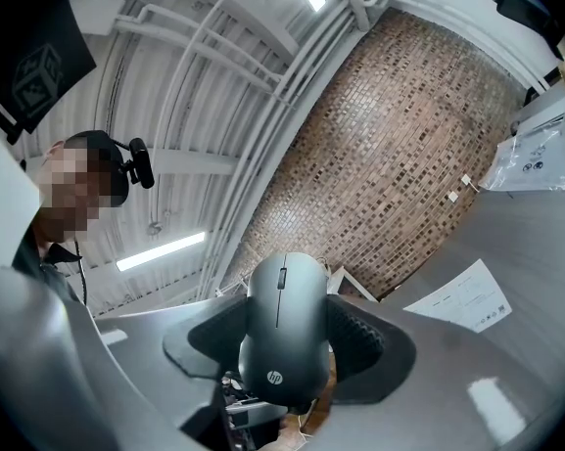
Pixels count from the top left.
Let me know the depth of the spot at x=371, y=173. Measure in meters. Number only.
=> 1.451
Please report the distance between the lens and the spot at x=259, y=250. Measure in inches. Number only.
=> 106.0
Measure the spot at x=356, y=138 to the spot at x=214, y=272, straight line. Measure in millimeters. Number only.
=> 4166
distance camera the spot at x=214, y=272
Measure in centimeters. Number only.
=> 369.0
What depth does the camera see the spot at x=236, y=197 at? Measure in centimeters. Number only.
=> 218.8
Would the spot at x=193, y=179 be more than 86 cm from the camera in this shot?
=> Yes
